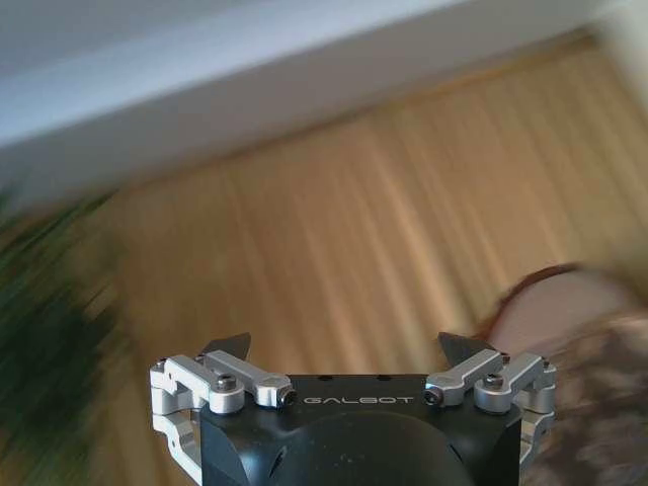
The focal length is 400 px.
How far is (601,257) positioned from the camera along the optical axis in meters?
1.412

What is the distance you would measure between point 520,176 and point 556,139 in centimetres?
22.6

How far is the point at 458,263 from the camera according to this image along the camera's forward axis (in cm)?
137.3

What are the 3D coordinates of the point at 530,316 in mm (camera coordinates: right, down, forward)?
(516, 173, 1004)

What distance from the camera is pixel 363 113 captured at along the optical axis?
1.490 meters

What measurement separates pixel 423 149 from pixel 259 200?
0.628 m

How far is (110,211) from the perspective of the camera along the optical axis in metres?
1.351

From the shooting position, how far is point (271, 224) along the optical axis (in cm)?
138.1

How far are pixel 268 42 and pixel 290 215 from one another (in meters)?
0.565

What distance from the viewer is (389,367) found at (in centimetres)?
129.1

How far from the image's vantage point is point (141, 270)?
1.323 meters

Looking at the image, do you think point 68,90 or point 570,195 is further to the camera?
point 570,195

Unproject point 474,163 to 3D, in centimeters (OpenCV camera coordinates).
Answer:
(54.4, -31.1, 146.1)

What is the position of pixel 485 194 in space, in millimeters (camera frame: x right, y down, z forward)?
(576, -192, 1437)

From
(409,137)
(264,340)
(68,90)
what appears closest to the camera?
(68,90)

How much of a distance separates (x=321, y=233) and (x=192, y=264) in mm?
444

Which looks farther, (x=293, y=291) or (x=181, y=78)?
(x=293, y=291)

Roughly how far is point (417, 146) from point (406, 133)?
0.217 ft

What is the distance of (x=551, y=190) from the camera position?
4.746ft

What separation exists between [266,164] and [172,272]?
496mm

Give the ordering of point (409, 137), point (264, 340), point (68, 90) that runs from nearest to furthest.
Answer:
point (68, 90) < point (264, 340) < point (409, 137)

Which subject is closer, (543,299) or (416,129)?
(543,299)

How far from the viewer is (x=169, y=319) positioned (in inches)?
50.49
